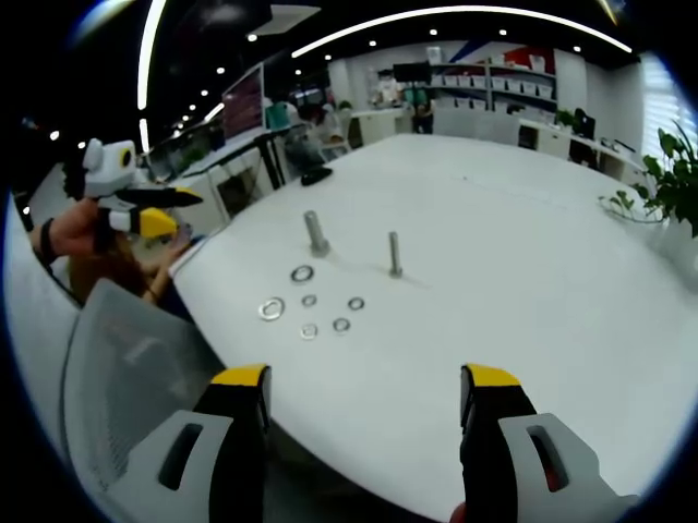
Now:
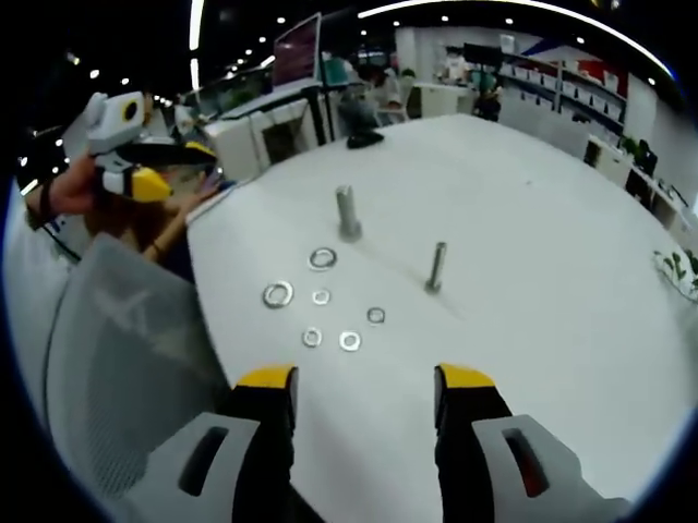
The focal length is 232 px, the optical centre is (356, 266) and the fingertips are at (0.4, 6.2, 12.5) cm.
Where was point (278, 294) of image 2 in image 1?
[271, 309]
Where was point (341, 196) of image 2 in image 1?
[309, 219]
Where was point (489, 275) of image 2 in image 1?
[441, 254]
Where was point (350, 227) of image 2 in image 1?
[319, 243]
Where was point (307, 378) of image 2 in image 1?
[306, 368]
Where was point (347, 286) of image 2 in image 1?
[327, 288]
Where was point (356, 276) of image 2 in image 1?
[332, 280]
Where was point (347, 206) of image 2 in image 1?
[314, 227]
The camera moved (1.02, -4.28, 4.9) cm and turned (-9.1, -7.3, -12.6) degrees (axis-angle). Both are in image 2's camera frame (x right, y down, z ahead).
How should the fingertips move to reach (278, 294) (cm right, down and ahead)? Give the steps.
In image 1: (271, 309)
Lens distortion: small
With the camera's turn undone = (271, 309) rotated by (9.1, 7.3, 12.6) degrees = (301, 256)
Parallax in y = 256 − 294 = -38 px
Pixels from centre = 256 − 266 = -10 px
Depth = (focal length × move down − pixels from centre × move ahead) / parallax = (232 × (-4.28) − (-10) × 4.9) / (-38) = (-992.96 − (-49)) / (-38) = -943.96 / (-38) = 24.8 cm
Right of the camera ≈ -8.7 cm
Down from the camera ≈ 3.1 cm
From the fingertips = (right, down, depth) − fingertips = (-8.7, 3.1, 24.8) − (0.4, 6.2, 12.5) = (-9.1, -3.1, 12.3) cm
Between the fingers? no
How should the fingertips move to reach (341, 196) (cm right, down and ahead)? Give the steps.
In image 1: (309, 219)
Lens distortion: small
With the camera's turn undone = (309, 219) rotated by (9.1, 7.3, 12.6) degrees = (353, 174)
Parallax in y = 174 − 196 = -22 px
Pixels from centre = 174 − 266 = -92 px
Depth = (focal length × move down − pixels from centre × move ahead) / parallax = (232 × (-4.28) − (-92) × 4.9) / (-22) = (-992.96 − (-450.8)) / (-22) = -542.16 / (-22) = 24.6 cm
Right of the camera ≈ -1.6 cm
Down from the camera ≈ -7.7 cm
From the fingertips = (right, down, depth) − fingertips = (-1.6, -7.7, 24.6) − (0.4, 6.2, 12.5) = (-2.0, -13.9, 12.1) cm
Between the fingers? no
